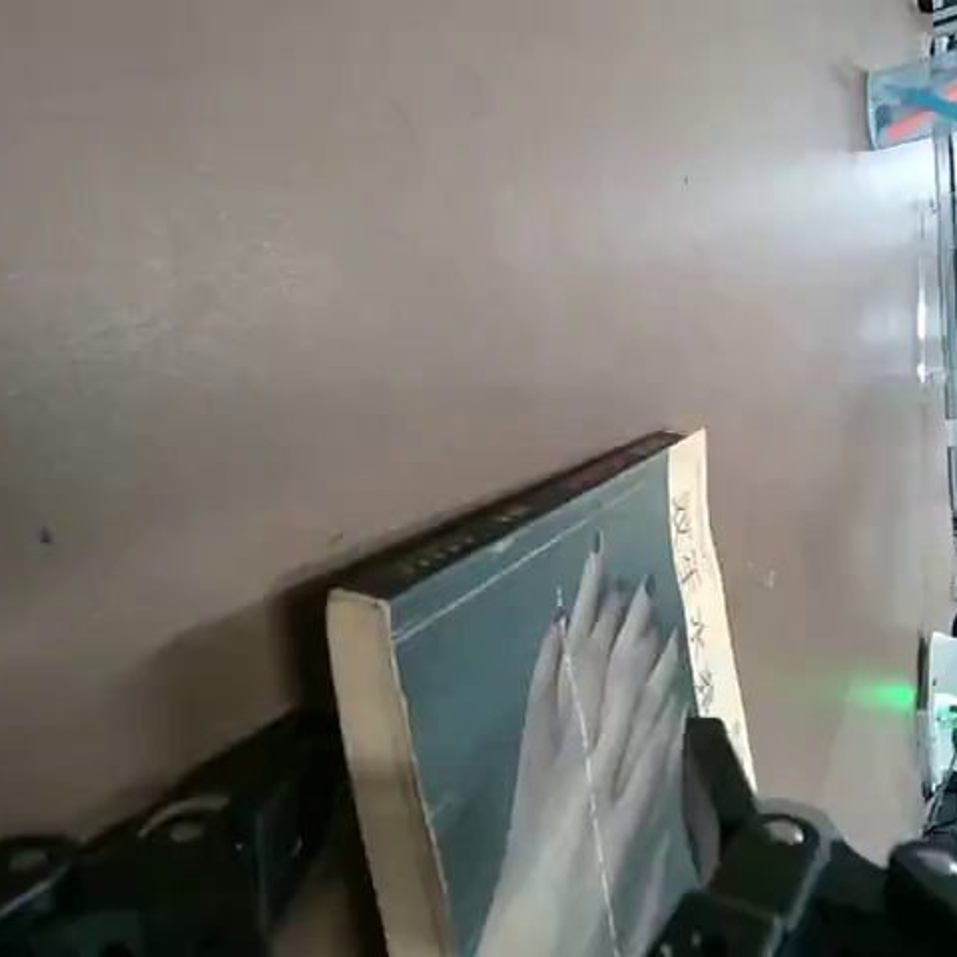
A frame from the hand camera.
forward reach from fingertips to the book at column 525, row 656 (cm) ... 1.6
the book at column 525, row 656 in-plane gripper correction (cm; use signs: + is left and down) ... [-0.2, -1.2]
